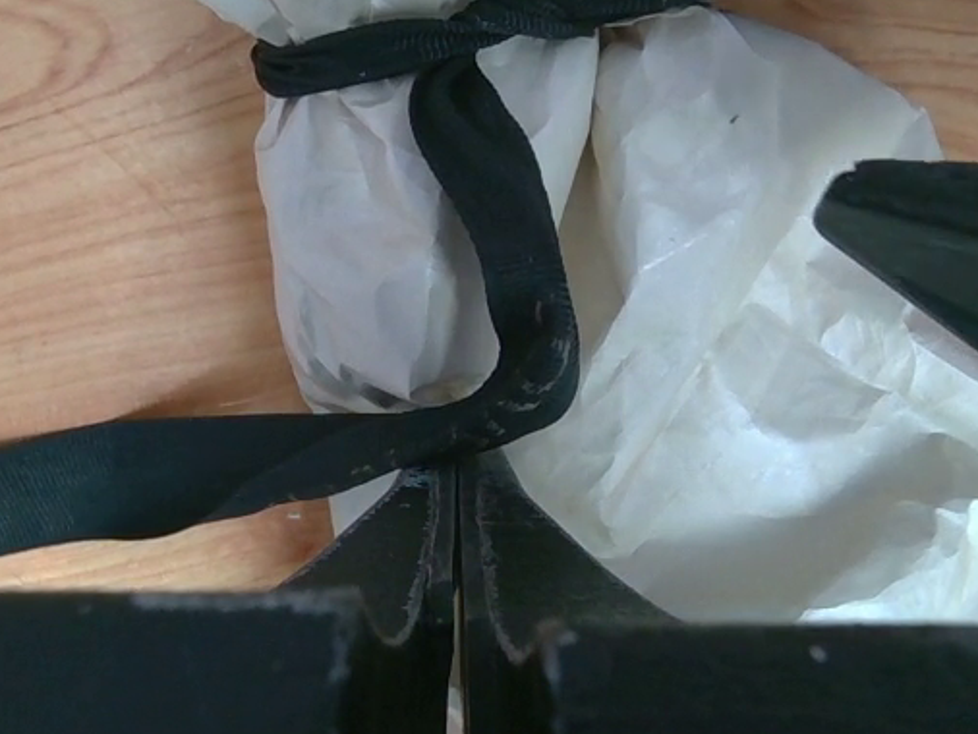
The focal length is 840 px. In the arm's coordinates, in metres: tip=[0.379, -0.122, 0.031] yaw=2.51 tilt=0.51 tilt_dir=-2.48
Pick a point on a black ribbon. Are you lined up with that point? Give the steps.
Black ribbon: at (124, 479)
Where the gripper would land: (443, 382)
Error right in the picture ≈ -0.063 m
Error up in the picture ≈ -0.017 m
Picture right, in the arm's axes = (cos(yaw), sin(yaw)) = (cos(2.51), sin(2.51)) = (-0.807, 0.590)
Picture up, in the arm's axes = (-sin(yaw), cos(yaw)) = (-0.590, -0.807)
Move = error right × picture right + error up × picture up = -0.063 × (-0.807, 0.590) + (-0.017) × (-0.590, -0.807) = (0.061, -0.023) m
New position = tip + move = (0.379, -0.122) + (0.061, -0.023) = (0.440, -0.145) m
Length of the move = √(0.061² + (-0.023)²) = 0.065 m
Lined up (within 0.02 m)? 0.065 ≥ 0.02, so no
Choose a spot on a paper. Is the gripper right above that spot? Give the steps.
Paper: at (797, 464)
Where the gripper would land: (443, 382)
Error right in the picture ≈ 0.056 m
Error up in the picture ≈ -0.001 m
Picture right, in the arm's axes = (cos(yaw), sin(yaw)) = (cos(2.51), sin(2.51)) = (-0.807, 0.590)
Picture up, in the arm's axes = (-sin(yaw), cos(yaw)) = (-0.590, -0.807)
Move = error right × picture right + error up × picture up = 0.056 × (-0.807, 0.590) + (-0.001) × (-0.590, -0.807) = (-0.045, 0.034) m
New position = tip + move = (0.379, -0.122) + (-0.045, 0.034) = (0.334, -0.088) m
Length of the move = √((-0.045)² + 0.034²) = 0.056 m
Lined up (within 0.02 m)? 0.056 ≥ 0.02, so no
